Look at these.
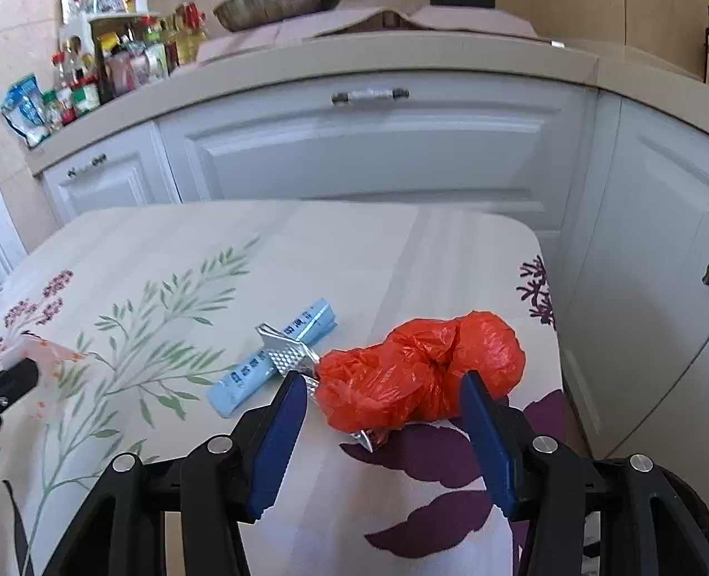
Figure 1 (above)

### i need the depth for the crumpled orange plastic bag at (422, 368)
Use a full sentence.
The camera is separated from the crumpled orange plastic bag at (422, 368) by 5.1 inches.

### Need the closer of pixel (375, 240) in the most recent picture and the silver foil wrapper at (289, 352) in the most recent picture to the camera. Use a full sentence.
Of pixel (375, 240) in the most recent picture and the silver foil wrapper at (289, 352) in the most recent picture, nearest the camera position is the silver foil wrapper at (289, 352) in the most recent picture.

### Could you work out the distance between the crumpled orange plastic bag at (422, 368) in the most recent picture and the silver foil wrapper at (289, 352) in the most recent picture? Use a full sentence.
A straight line from the crumpled orange plastic bag at (422, 368) in the most recent picture to the silver foil wrapper at (289, 352) in the most recent picture would be 2.6 inches long.

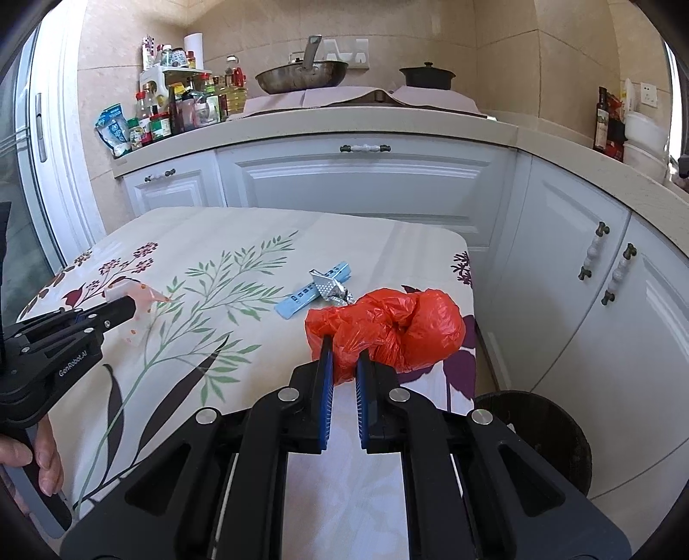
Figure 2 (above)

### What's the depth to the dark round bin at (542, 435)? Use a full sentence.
The image puts the dark round bin at (542, 435) at a depth of 11.4 inches.

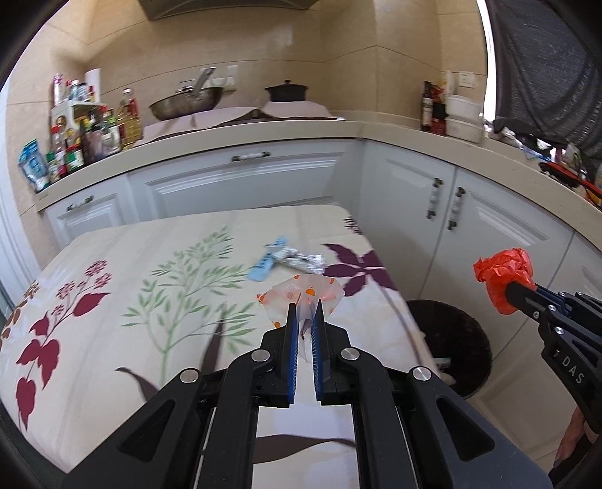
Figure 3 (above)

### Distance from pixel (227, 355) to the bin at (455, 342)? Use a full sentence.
Going straight from the bin at (455, 342) to pixel (227, 355) covers 20.1 inches.

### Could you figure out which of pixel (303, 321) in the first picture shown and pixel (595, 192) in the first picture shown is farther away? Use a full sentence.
From the camera's viewpoint, the farther of pixel (303, 321) in the first picture shown and pixel (595, 192) in the first picture shown is pixel (595, 192) in the first picture shown.

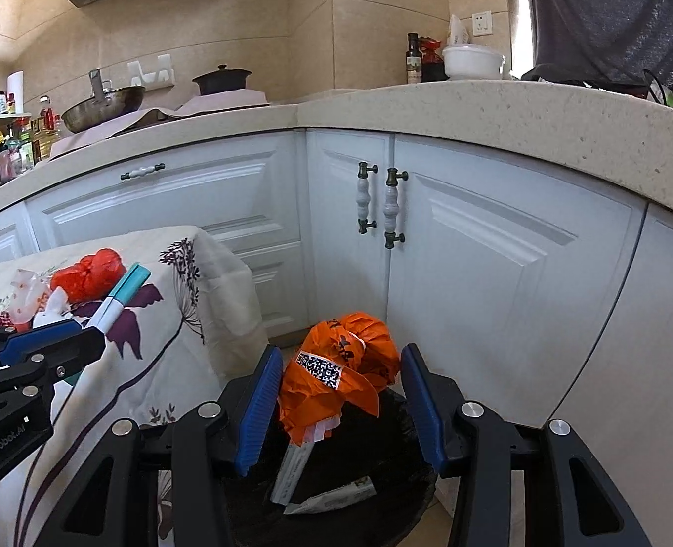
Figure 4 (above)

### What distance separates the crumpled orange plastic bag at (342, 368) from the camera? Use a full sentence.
From the viewpoint of this photo, the crumpled orange plastic bag at (342, 368) is 4.2 inches away.

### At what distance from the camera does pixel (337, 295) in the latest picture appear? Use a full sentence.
The estimated depth of pixel (337, 295) in the latest picture from the camera is 30.4 inches.

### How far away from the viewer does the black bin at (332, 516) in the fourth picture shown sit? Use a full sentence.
The z-distance from the camera to the black bin at (332, 516) in the fourth picture shown is 12.4 inches.

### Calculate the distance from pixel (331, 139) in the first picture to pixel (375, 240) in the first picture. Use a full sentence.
The straight-line distance between pixel (331, 139) in the first picture and pixel (375, 240) in the first picture is 13.0 inches.

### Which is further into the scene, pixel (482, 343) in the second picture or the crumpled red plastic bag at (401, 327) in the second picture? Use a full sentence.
Given pixel (482, 343) in the second picture and the crumpled red plastic bag at (401, 327) in the second picture, the farther one from the lens is pixel (482, 343) in the second picture.

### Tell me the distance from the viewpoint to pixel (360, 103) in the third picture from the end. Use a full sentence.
Pixel (360, 103) in the third picture from the end sits 21.7 inches from the camera.

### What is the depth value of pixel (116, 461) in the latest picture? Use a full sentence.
Relative to the camera, pixel (116, 461) in the latest picture sits at a depth of 1.9 inches.

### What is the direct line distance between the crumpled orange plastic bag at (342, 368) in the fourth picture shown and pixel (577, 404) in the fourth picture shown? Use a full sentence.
Measured point to point, the crumpled orange plastic bag at (342, 368) in the fourth picture shown and pixel (577, 404) in the fourth picture shown are 10.2 inches apart.

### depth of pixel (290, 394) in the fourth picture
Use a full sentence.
The range from the camera to pixel (290, 394) in the fourth picture is 4.2 inches.

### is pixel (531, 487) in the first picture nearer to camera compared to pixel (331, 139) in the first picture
Yes

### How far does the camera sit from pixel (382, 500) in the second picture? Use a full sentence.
Pixel (382, 500) in the second picture sits 4.4 inches from the camera.

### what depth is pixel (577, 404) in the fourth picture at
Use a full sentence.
The range from the camera to pixel (577, 404) in the fourth picture is 7.9 inches.

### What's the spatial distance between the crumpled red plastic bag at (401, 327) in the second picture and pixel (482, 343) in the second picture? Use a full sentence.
The straight-line distance between the crumpled red plastic bag at (401, 327) in the second picture and pixel (482, 343) in the second picture is 36.0 inches.

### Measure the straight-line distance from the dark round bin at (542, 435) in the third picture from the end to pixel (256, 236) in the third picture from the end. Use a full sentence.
The straight-line distance between the dark round bin at (542, 435) in the third picture from the end and pixel (256, 236) in the third picture from the end is 22.5 inches.

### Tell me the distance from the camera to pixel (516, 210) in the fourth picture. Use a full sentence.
The image puts pixel (516, 210) in the fourth picture at a depth of 9.6 inches.

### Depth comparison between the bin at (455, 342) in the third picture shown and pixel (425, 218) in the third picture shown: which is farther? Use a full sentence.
Comparing pixel (425, 218) in the third picture shown and the bin at (455, 342) in the third picture shown, the more distant object is pixel (425, 218) in the third picture shown.

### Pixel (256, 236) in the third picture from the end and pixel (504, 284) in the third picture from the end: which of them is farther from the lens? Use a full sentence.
Looking at pixel (256, 236) in the third picture from the end and pixel (504, 284) in the third picture from the end, the one further back is pixel (504, 284) in the third picture from the end.

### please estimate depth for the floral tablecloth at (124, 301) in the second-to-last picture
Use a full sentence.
The floral tablecloth at (124, 301) in the second-to-last picture is at a depth of 9.6 inches.

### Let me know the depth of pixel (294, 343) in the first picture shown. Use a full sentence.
The distance from the camera to pixel (294, 343) in the first picture shown is 6.2 inches.

